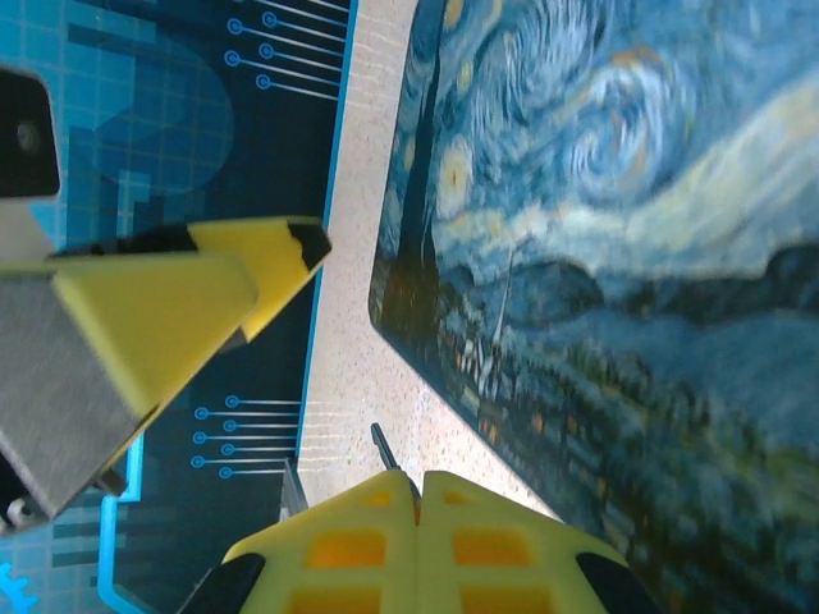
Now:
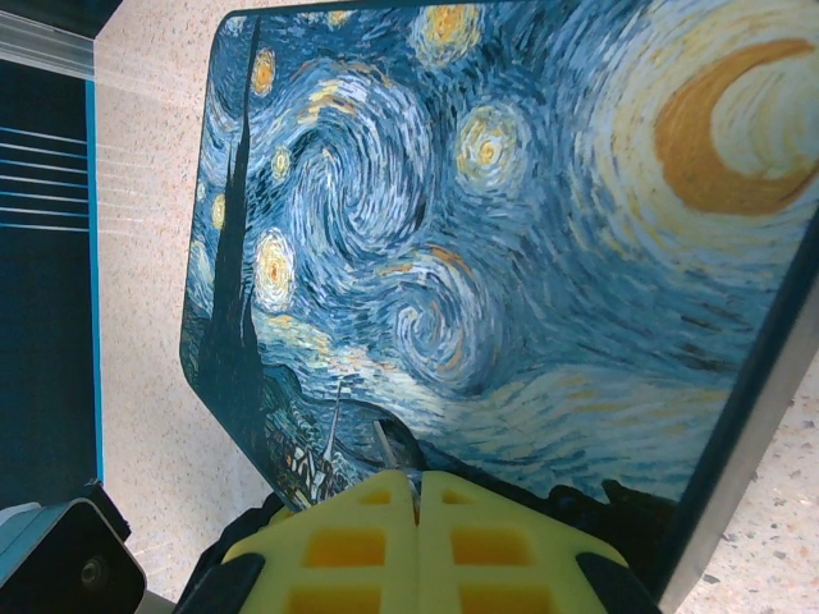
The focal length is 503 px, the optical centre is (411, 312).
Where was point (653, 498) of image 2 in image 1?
out of view
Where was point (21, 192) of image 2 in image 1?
[289, 55]
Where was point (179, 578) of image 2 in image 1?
[370, 421]
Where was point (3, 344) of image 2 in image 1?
[256, 195]
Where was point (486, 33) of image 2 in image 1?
out of view
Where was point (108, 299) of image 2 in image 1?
[346, 158]
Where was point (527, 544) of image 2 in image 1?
on the gripper
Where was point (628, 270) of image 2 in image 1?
out of view
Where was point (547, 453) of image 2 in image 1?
moved
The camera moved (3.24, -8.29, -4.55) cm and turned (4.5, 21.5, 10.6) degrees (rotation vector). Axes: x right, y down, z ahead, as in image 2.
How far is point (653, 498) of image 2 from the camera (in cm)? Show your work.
Same point in image 1: out of view, so can't triangulate
Depth: about 6.6 cm
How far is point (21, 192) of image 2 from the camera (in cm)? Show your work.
Same point in image 1: (289, 55)
Lens distortion: small
With the camera's turn undone = (289, 55) rotated by (-4.5, -21.5, -10.6) degrees = (14, 107)
Shift in y = 107 - 192 = -85 px
Pixels from centre = 107 - 312 = -205 px
Depth = (focal length * move down - pixels from centre * move ahead) / shift = (503 * (-8.29) - (-205) * (-4.55)) / (-85) = (-4169.87 - 932.75) / (-85) = -5102.62 / (-85) = 60.0 cm
